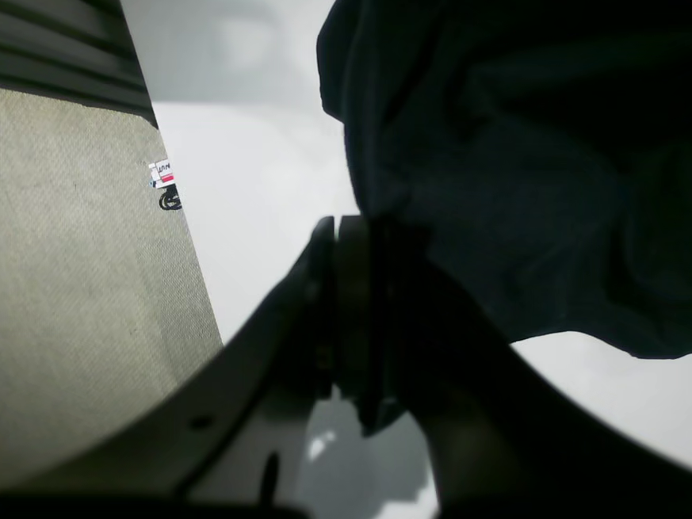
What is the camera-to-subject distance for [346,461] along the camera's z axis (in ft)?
1.26

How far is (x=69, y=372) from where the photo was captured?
125.6cm

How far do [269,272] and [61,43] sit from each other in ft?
0.62

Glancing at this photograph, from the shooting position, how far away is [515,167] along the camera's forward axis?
0.27 meters

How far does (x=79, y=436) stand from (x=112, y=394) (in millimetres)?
201

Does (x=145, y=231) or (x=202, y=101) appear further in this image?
(x=145, y=231)

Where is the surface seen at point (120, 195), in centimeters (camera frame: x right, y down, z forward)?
(-55.6, -15.8, 110.5)

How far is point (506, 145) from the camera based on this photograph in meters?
0.27

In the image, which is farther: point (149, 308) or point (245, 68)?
point (149, 308)

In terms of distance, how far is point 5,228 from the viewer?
3.850 ft

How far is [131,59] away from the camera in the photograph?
1.017ft

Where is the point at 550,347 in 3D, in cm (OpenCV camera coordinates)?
(15.9, 6.9, 32.9)

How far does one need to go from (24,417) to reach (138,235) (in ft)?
2.36

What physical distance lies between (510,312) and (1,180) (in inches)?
52.28

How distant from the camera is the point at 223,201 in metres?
0.33

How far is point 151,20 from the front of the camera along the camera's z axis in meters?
0.30

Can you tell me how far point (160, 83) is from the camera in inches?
12.28

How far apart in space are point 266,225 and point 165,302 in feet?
3.08

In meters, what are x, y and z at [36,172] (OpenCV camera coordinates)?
(-0.774, -0.218, 1.123)

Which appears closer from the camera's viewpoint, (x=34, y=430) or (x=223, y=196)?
(x=223, y=196)

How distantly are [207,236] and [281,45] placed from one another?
0.479 feet
